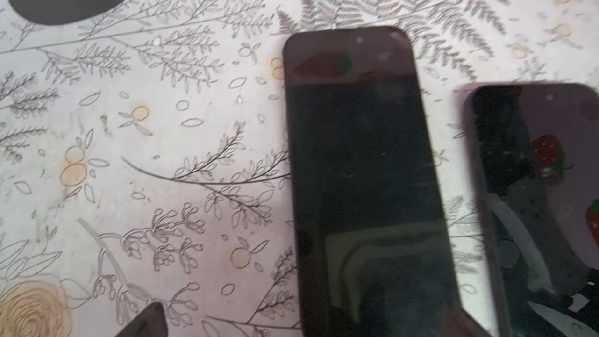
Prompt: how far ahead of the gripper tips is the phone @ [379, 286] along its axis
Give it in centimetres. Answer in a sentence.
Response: The remaining forward travel before the fingers are even with the phone @ [379, 286] is 3.5 centimeters.

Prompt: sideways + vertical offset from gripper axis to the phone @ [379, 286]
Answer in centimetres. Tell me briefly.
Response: Shift 3.3 centimeters right and 2.9 centimeters down.

